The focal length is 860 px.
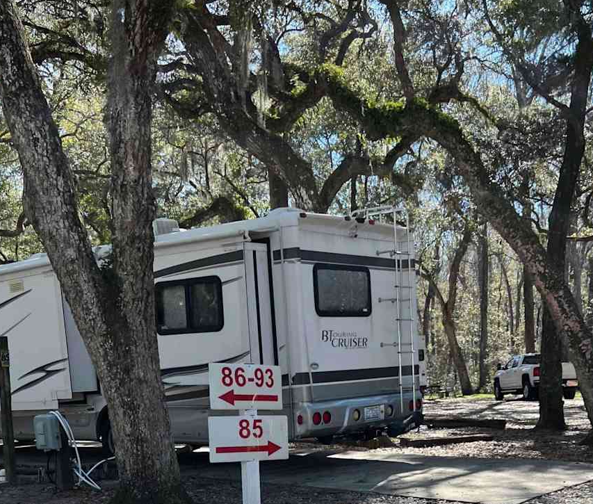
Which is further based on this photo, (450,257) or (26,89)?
(450,257)

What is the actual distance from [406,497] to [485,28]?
10.2 meters

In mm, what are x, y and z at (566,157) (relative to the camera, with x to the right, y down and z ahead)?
(4215, -1476, 13226)

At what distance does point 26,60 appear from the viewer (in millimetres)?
7182

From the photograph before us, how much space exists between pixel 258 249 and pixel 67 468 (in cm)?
308

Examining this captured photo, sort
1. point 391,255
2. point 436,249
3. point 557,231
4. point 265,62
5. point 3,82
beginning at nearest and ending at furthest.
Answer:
1. point 3,82
2. point 391,255
3. point 557,231
4. point 265,62
5. point 436,249

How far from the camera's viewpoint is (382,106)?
41.9 ft

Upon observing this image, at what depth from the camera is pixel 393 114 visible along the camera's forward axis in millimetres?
12466

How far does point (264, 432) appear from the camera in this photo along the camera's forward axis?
19.1 feet

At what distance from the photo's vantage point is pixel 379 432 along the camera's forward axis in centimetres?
1039

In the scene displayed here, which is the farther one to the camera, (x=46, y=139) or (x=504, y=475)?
(x=504, y=475)

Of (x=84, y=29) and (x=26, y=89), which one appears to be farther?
(x=84, y=29)

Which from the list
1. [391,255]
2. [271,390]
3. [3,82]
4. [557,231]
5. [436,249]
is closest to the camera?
[271,390]

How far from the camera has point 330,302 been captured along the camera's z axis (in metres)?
9.77

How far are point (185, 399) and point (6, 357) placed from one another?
2032mm

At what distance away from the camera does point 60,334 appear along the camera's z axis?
1117cm

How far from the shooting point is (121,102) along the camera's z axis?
7.14 metres

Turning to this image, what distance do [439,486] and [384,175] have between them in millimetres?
8937

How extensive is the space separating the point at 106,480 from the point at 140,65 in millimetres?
4834

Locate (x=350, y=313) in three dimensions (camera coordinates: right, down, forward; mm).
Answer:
(624, 712, 9965)

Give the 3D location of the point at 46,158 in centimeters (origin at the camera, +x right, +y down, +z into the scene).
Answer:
(-200, -75, 708)

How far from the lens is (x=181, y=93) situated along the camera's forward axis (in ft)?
61.2

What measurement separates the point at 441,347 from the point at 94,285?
47146 mm
